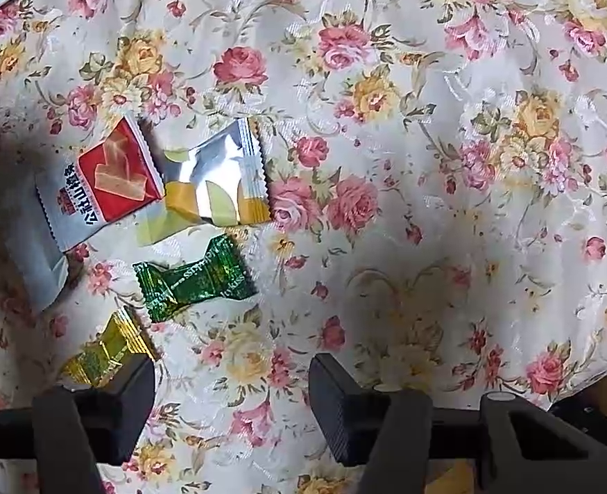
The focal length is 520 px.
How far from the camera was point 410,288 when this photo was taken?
0.25 metres

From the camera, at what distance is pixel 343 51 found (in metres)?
0.26

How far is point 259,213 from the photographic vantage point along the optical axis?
248 millimetres

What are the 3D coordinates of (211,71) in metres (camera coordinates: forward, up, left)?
(0.254, 0.091, 0.046)

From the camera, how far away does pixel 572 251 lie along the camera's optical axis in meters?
0.25

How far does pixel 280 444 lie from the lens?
262 millimetres

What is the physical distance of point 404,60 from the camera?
0.25 metres

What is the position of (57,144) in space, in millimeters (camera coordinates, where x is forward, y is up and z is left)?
(267, 59, 139)

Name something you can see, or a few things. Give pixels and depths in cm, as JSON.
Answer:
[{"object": "red packet", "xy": [104, 190], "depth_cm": 25.4}, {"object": "green candy", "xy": [192, 278], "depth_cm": 24.9}, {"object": "gold candy", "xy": [107, 350], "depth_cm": 26.3}, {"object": "silver-yellow packet", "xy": [218, 187], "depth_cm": 24.7}, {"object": "table", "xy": [430, 27], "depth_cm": 25.1}]

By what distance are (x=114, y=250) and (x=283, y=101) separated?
119mm

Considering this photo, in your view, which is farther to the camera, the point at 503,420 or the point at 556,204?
the point at 556,204

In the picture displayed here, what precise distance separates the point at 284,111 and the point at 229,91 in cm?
3.0

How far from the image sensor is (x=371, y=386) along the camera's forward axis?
257 millimetres

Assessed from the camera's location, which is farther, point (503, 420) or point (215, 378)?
point (215, 378)

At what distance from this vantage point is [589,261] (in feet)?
0.81

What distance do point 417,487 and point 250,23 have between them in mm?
241

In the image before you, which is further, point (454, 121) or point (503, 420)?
point (454, 121)

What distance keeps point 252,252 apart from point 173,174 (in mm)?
56
